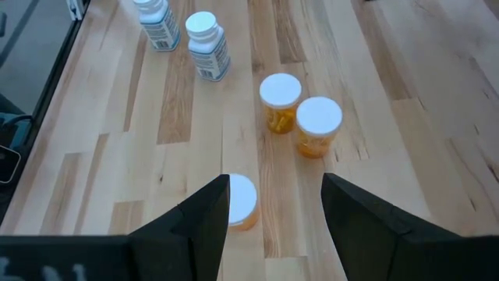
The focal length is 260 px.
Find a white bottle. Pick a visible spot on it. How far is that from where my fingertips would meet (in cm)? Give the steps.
Where the fingertips would meet: at (277, 186), depth ~ 10.9 cm
White bottle: at (205, 31), depth ~ 31.2 cm
Forward = object depth - fingertip depth = 31.2 - 10.9 = 20.3 cm
Right of the fingertips ~ -6.9 cm
Down from the fingertips ~ -15.5 cm
Straight-line distance = sqrt(forward**2 + right**2 + down**2) = sqrt(20.3**2 + (-6.9)**2 + (-15.5)**2) = 26.5 cm
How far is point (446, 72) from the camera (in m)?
0.341
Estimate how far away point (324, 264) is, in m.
0.252
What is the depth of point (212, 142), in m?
0.331
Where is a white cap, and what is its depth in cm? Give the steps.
Position in the image: (279, 86)
Edges: (260, 91), (301, 91)
Apparent size = 301 - 260 = 41 px
Physical size ~ 4.4 cm
Depth = focal length * physical size / apparent size = 260 * 4.4 / 41 = 27.9 cm
